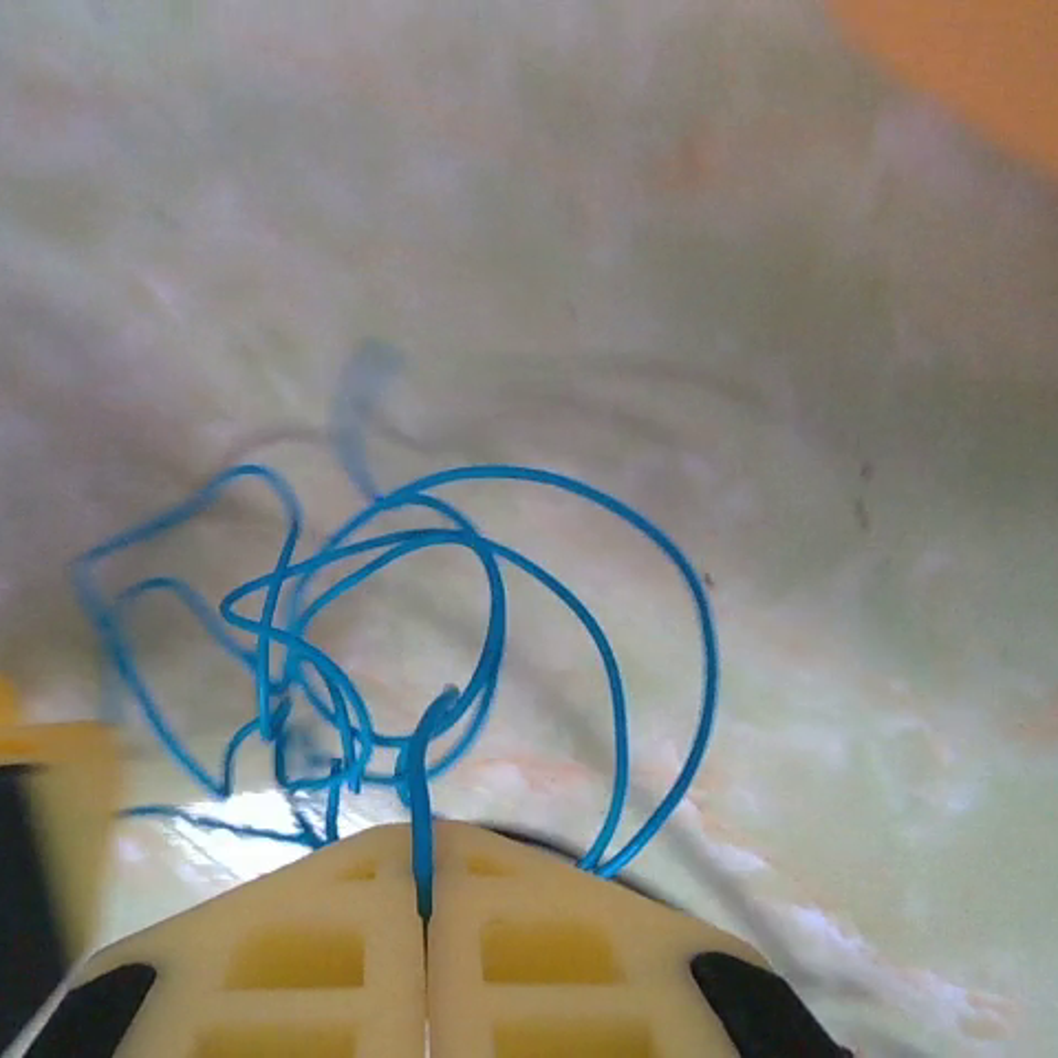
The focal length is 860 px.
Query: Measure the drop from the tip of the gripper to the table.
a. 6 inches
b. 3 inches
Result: b
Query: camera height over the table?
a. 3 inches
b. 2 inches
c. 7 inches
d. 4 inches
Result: c
